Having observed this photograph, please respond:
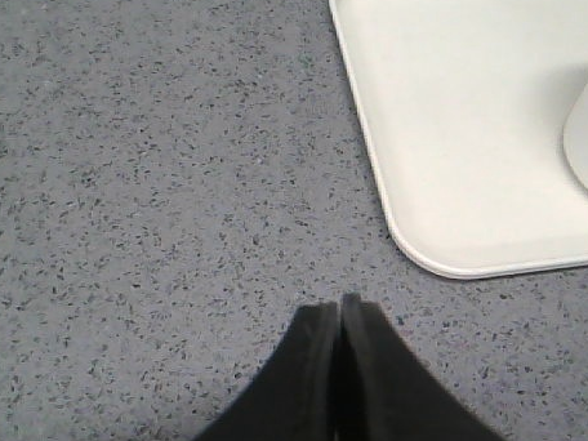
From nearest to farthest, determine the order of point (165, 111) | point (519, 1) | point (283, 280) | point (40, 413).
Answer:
point (40, 413) → point (283, 280) → point (165, 111) → point (519, 1)

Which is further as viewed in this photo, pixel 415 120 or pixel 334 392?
pixel 415 120

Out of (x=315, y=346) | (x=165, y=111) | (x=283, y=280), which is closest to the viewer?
(x=315, y=346)

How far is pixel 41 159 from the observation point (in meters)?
0.317

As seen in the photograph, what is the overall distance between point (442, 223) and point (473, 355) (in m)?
0.066

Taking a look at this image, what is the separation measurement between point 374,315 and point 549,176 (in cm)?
24.7

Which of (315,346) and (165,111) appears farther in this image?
(165,111)

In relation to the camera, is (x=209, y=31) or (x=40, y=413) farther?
(x=209, y=31)

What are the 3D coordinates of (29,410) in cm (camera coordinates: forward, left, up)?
(25.2, 10.0, -7.2)

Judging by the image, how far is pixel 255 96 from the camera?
1.134 feet

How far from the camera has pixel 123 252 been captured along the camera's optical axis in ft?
0.954

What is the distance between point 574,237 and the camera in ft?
0.992

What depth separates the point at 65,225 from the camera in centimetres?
29.7

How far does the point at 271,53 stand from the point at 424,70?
8.9cm

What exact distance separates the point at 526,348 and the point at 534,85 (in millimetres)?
163

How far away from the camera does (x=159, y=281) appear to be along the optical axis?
11.14 inches

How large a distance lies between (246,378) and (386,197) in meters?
0.102

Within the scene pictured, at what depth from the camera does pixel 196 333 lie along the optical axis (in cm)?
27.1

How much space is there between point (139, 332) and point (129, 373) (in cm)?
1.7

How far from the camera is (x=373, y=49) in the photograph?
0.367 meters

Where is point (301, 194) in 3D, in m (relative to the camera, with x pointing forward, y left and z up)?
(0.311, -0.004, 0.013)

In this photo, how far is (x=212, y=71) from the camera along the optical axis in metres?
0.354

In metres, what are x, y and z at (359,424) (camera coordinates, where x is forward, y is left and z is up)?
(0.087, -0.009, -0.028)
